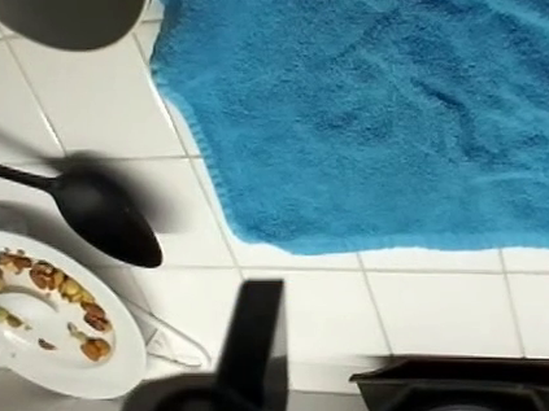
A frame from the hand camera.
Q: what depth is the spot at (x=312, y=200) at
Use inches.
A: 27.8
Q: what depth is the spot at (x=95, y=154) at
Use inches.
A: 30.4
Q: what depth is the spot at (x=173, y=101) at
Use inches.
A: 26.4
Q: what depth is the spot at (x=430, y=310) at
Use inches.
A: 29.3
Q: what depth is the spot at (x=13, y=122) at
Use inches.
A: 30.7
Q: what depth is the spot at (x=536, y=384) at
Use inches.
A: 29.1
